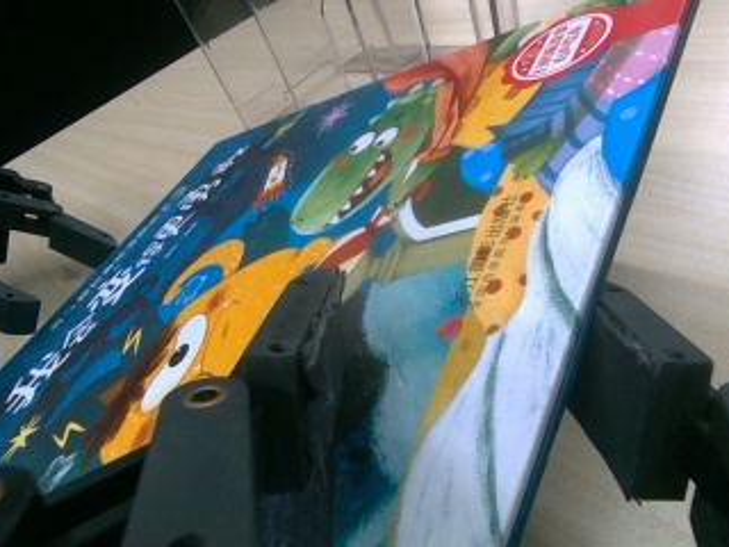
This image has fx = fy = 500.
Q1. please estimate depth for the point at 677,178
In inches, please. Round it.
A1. 8 inches

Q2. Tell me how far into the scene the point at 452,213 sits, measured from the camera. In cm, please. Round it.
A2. 12 centimeters

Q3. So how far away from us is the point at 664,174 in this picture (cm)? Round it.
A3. 22 centimeters

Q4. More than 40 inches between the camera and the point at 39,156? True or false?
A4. False

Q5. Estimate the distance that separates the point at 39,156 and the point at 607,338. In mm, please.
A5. 601 millimeters

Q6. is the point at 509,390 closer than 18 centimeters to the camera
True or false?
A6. True

